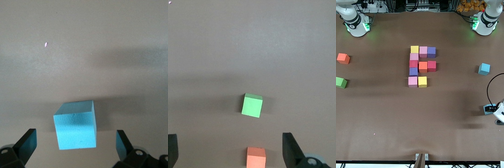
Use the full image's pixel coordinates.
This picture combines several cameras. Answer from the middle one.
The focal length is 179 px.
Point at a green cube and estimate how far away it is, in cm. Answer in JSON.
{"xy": [252, 105], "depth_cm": 58.2}
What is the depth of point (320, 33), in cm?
60.9
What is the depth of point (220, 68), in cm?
62.7
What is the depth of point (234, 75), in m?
0.629
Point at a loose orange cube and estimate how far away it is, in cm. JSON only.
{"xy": [256, 159], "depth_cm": 60.0}
